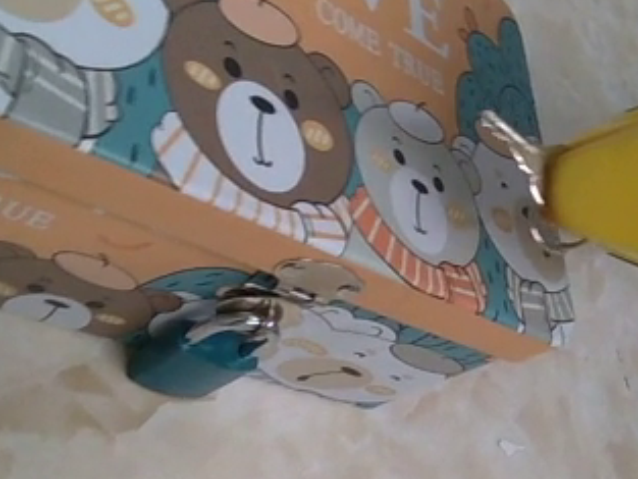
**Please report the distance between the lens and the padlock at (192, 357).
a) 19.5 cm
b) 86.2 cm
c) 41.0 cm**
a

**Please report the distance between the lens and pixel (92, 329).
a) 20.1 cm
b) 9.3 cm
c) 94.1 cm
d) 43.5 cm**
a

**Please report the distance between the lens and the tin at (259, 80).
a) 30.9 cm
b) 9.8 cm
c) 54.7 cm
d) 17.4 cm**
d

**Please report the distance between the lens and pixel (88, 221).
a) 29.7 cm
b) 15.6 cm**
b

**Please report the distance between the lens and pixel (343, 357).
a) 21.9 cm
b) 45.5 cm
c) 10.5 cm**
a

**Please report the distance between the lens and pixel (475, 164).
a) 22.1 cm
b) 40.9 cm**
a

